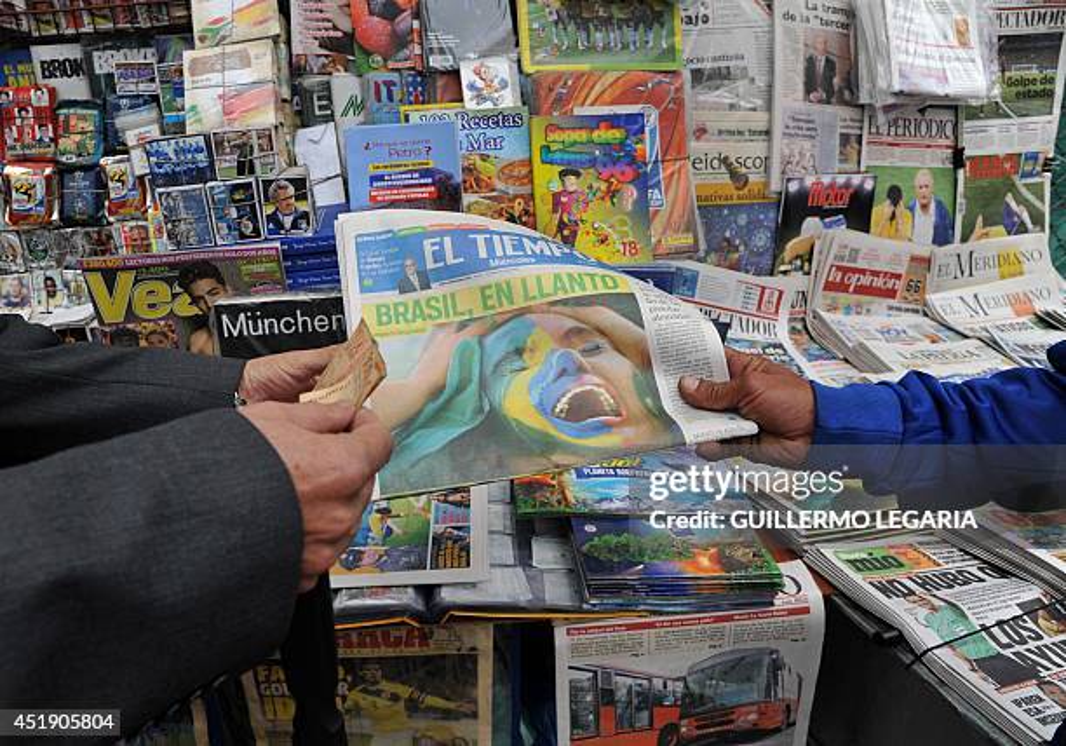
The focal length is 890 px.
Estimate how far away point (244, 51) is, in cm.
89.6
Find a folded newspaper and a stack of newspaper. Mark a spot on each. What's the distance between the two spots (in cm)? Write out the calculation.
Folded newspaper: pixel (518, 351), depth ≈ 59.3 cm
Stack of newspaper: pixel (894, 307), depth ≈ 105.8 cm
Gap across the image ≈ 44.3 cm
Depth gap = 105.8 - 59.3 = 46.5 cm
Straight-line distance = sqrt(gap across the image^2 + depth gap^2) = sqrt(44.3^2 + 46.5^2) = 64.2 cm
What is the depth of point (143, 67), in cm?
93.2
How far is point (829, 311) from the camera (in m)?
1.043
